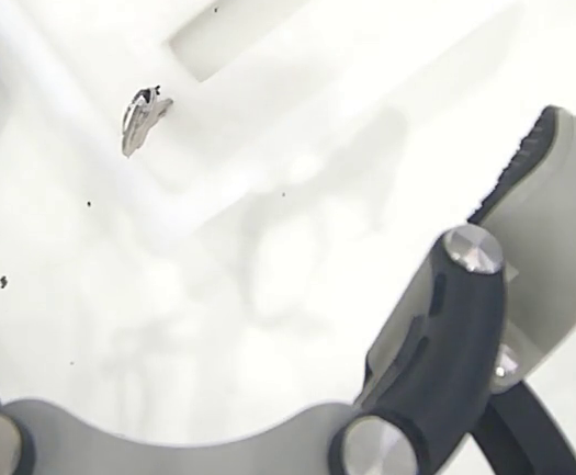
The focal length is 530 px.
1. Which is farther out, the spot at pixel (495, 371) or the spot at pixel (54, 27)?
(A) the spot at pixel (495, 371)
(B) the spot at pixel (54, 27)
(B)
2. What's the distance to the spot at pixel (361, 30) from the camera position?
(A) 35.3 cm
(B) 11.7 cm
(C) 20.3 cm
(C)
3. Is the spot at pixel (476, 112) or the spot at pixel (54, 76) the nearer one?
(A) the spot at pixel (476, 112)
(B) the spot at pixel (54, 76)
(B)
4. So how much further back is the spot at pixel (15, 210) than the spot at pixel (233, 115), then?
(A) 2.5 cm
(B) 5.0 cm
(B)
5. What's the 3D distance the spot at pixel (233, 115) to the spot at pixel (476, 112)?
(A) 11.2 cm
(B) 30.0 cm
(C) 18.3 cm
(A)
